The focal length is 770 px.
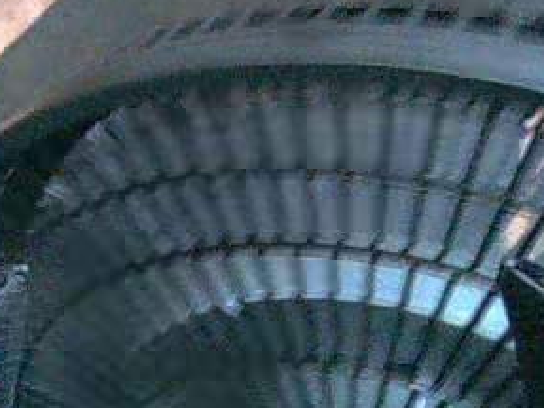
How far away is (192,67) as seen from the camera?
0.15 metres

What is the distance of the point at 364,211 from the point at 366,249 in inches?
0.44

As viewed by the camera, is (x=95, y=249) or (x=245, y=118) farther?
(x=95, y=249)

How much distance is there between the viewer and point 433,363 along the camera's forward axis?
0.660 feet

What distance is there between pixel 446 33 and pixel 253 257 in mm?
84

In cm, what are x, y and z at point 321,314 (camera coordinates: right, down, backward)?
(1.3, 2.9, -20.4)

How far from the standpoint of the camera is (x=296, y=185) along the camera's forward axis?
18.4 cm

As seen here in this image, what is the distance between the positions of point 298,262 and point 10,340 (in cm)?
10.8

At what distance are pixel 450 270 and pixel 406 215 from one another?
0.02 meters

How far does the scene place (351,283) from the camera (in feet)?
0.64

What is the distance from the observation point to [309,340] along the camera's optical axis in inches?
8.26

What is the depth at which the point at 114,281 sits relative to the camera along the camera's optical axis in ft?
0.72

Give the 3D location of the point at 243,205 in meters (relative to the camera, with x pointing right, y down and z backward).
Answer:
(-0.007, 0.001, -0.193)

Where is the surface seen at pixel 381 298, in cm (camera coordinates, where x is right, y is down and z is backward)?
(2.7, 2.4, -19.6)

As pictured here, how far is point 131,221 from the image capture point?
0.20 m

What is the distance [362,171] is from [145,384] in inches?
4.17

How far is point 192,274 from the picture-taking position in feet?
0.69

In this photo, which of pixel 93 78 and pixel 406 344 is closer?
pixel 93 78

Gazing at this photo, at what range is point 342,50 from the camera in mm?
141
